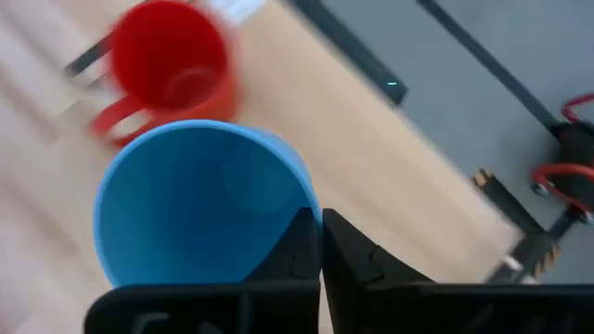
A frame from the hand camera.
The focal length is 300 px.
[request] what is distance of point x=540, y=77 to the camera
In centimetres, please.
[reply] Estimated at 144.2 centimetres.
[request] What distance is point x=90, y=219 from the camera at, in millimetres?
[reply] Somewhere near 410 millimetres.
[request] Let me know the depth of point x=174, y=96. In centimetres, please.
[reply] That's 29.3 centimetres.
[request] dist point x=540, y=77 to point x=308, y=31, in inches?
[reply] My estimate is 65.1 inches.
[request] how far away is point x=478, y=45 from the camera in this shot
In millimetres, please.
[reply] About 1435 millimetres.
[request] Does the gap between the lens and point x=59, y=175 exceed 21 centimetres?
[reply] Yes.
